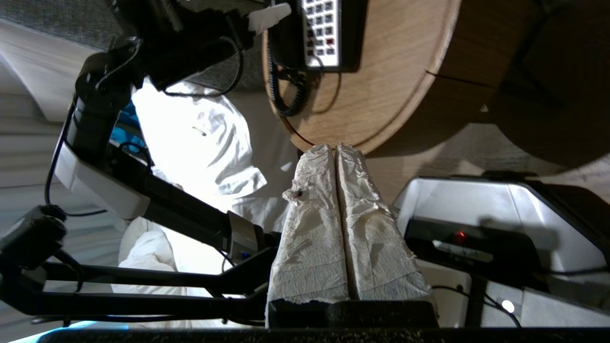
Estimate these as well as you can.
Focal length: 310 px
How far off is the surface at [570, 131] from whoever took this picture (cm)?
About 68.4 centimetres.

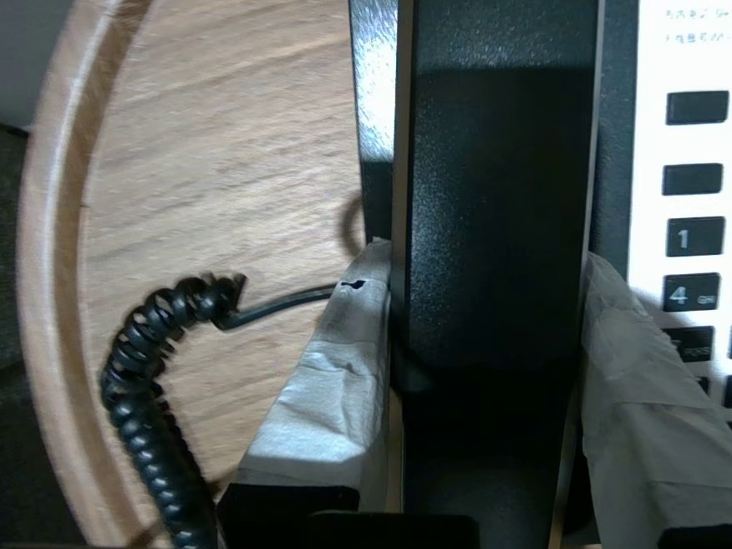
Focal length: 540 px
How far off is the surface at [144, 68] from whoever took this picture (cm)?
About 19.8 centimetres.

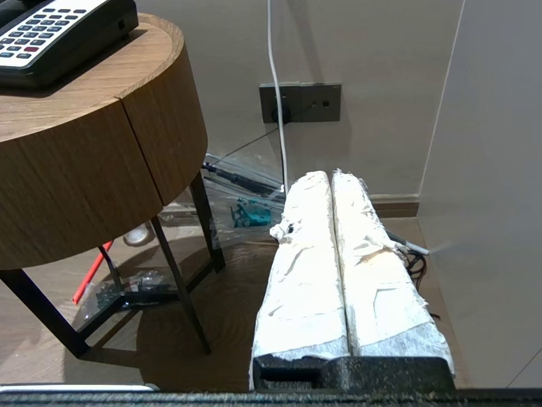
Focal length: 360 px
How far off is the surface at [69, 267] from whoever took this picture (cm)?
About 98.8 centimetres.

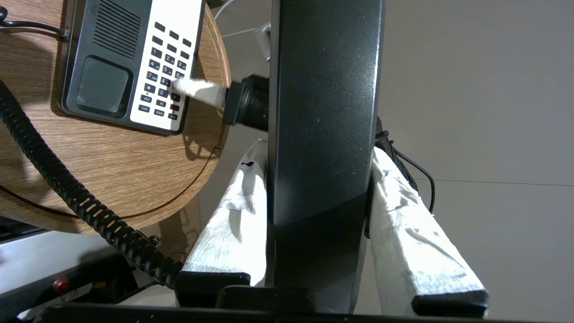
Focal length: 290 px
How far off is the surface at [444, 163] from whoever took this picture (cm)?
About 80.8 centimetres.

